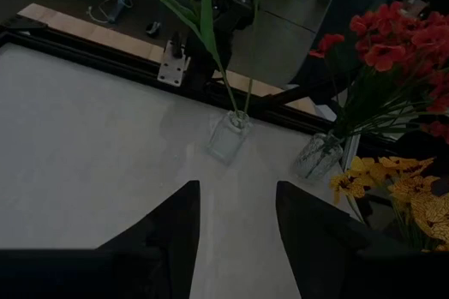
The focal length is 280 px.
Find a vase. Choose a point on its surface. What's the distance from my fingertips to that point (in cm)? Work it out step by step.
Where the fingertips would meet: at (241, 195), depth ≈ 11.0 cm
Vase: at (234, 126), depth ≈ 48.1 cm
Forward = object depth − fingertip depth = 48.1 − 11.0 = 37.1 cm
Right of the fingertips ≈ 2.2 cm
Down from the fingertips ≈ -5.5 cm
Straight-line distance = √(forward² + right² + down²) = √(37.1² + 2.2² + (-5.5)²) = 37.6 cm
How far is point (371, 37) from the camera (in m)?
0.35
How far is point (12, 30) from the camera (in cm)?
51.4
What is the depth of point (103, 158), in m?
0.42
